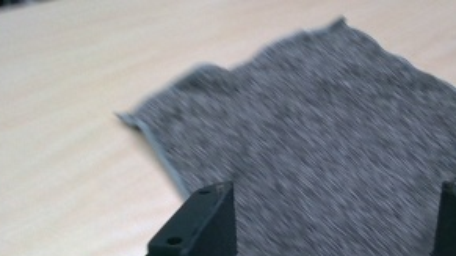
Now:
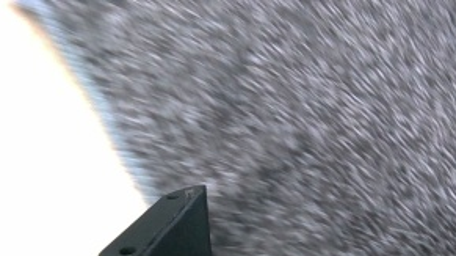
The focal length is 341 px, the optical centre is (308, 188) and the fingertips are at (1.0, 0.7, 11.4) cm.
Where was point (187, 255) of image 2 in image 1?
[220, 248]
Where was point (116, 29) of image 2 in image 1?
[178, 133]
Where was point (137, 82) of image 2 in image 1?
[190, 162]
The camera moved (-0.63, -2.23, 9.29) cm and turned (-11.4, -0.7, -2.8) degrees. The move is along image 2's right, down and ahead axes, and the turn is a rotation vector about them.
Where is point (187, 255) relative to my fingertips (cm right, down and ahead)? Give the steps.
In image 1: (220, 248)
Lens distortion: small
Without the rotation = (220, 248) rotated by (11.4, 0.7, 2.8) degrees = (224, 175)
Disparity in y = 175 - 255 = -80 px
Pixels from centre = 175 - 188 = -13 px
Depth = (focal length * move down - pixels from centre * move ahead) / disparity = (341 * (-2.23) - (-13) * 9.29) / (-80) = (-760.43 - (-120.77)) / (-80) = -639.66 / (-80) = 8.0 cm
Right of the camera = (x - centre x) * depth / focal length = (187 - 308) * 8.0 / 341 = -2.8 cm
Down from the camera = (y - centre y) * depth / focal length = (255 - 188) * 8.0 / 341 = 1.6 cm
From the fingertips = (right, down, depth) - fingertips = (-2.8, 1.6, 8.0) - (1.0, 0.7, 11.4) = (-3.8, 0.9, -3.4) cm
Would closing now pinch that exact spot? maybe
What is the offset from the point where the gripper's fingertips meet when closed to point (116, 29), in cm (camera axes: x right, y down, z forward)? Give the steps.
In image 1: (178, 133)
Lens distortion: small
Without the rotation = (178, 133) rotated by (11.4, 0.7, 2.8) degrees = (180, 54)
Disparity in x = 180 - 116 = 64 px
Pixels from centre = 180 - 308 = -128 px
Depth = (focal length * move right - pixels from centre * move ahead) / disparity = (341 * (-0.63) - (-128) * 9.29) / 64 = (-214.83 - (-1189.12)) / 64 = 974.29 / 64 = 15.2 cm
Right of the camera ~ -8.7 cm
Down from the camera ~ -7.2 cm
From the fingertips = (right, down, depth) - fingertips = (-8.7, -7.2, 15.2) - (1.0, 0.7, 11.4) = (-9.7, -7.9, 3.8) cm
Would closing now pinch that exact spot? no
